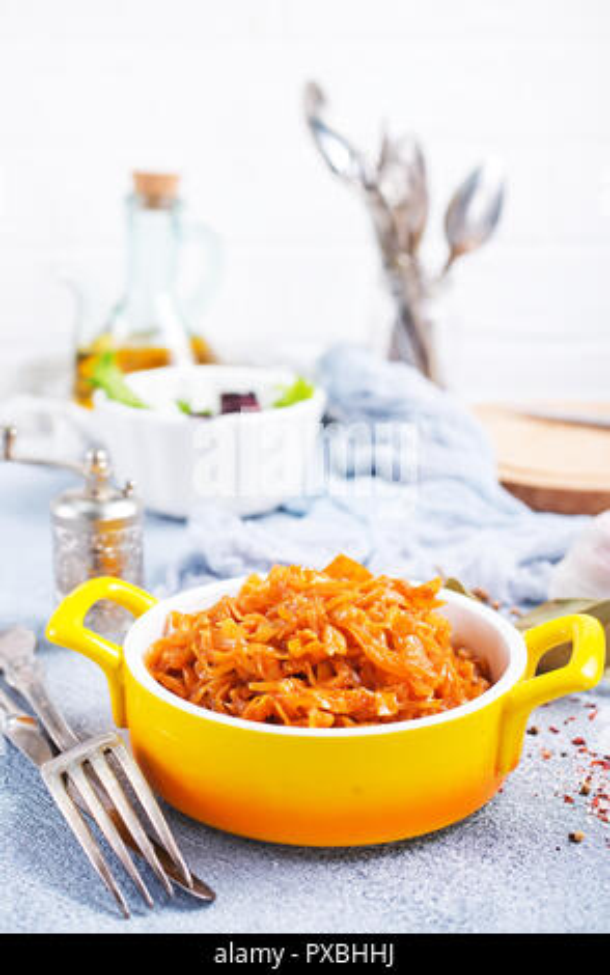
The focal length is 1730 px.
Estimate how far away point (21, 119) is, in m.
1.27
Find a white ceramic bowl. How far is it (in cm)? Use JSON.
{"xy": [210, 444], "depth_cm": 92.8}
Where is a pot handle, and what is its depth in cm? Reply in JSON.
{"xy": [552, 679], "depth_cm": 62.7}
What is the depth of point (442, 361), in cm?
113.3
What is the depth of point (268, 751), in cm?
60.7
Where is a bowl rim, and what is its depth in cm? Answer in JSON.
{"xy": [318, 733], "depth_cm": 60.2}
